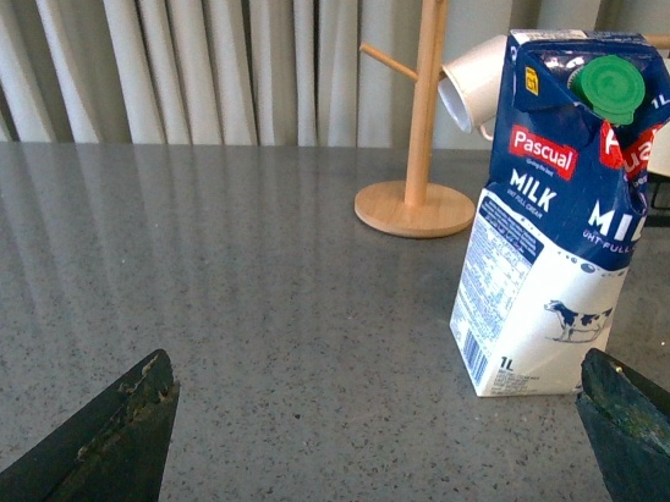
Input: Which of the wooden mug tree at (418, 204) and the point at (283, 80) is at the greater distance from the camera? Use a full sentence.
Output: Seen from the camera, of the wooden mug tree at (418, 204) and the point at (283, 80) the further one is the point at (283, 80).
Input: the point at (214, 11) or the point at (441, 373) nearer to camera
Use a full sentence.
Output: Weighing the point at (214, 11) against the point at (441, 373) for camera distance, the nearer is the point at (441, 373).
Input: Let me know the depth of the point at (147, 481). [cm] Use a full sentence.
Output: The point at (147, 481) appears at a camera distance of 8.6cm.
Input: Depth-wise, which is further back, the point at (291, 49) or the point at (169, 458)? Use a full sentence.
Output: Of the point at (291, 49) and the point at (169, 458), the more remote from the camera is the point at (291, 49).
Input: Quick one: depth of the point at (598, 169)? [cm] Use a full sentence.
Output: From the viewpoint of this photo, the point at (598, 169) is 21.6cm away.
